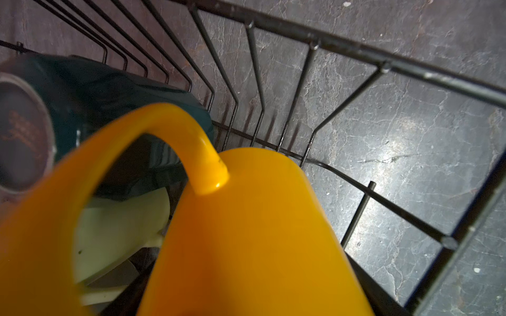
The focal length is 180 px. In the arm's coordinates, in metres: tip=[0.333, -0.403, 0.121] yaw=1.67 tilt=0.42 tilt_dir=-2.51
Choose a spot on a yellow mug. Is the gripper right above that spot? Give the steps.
Yellow mug: pixel (290, 269)
Going straight down, the gripper lands at: (271, 194)
Gap right in the image ≈ 0.019 m
Gap up in the image ≈ 0.024 m, ignoring height (the point only appears below the landing spot because of the viewpoint)
Image right, in the arm's axes = (cos(yaw), sin(yaw)) = (cos(1.67), sin(1.67)) = (-0.099, 0.995)
Image up, in the arm's axes = (-sin(yaw), cos(yaw)) = (-0.995, -0.099)
Move = gap right · image right + gap up · image up = 0.019 · (-0.099, 0.995) + 0.024 · (-0.995, -0.099) = (-0.026, 0.017) m
Goal = tip + move = (0.333, -0.403) + (-0.026, 0.017) = (0.307, -0.386) m
Distance to move = √((-0.026)² + 0.017²) = 0.031 m
Lined up (within 0.02 m)? 0.031 ≥ 0.02, so no
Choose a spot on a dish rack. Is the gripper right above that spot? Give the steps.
Dish rack: pixel (387, 63)
Going straight down, the gripper lands at: (271, 194)
Gap right in the image ≈ 0.050 m
Gap up in the image ≈ 0.084 m
Image right, in the arm's axes = (cos(yaw), sin(yaw)) = (cos(1.67), sin(1.67)) = (-0.099, 0.995)
Image up, in the arm's axes = (-sin(yaw), cos(yaw)) = (-0.995, -0.099)
Move = gap right · image right + gap up · image up = 0.050 · (-0.099, 0.995) + 0.084 · (-0.995, -0.099) = (-0.089, 0.041) m
Goal = tip + move = (0.333, -0.403) + (-0.089, 0.041) = (0.244, -0.362) m
Distance to move = √((-0.089)² + 0.041²) = 0.098 m
Lined up (within 0.02 m)? 0.098 ≥ 0.02, so no
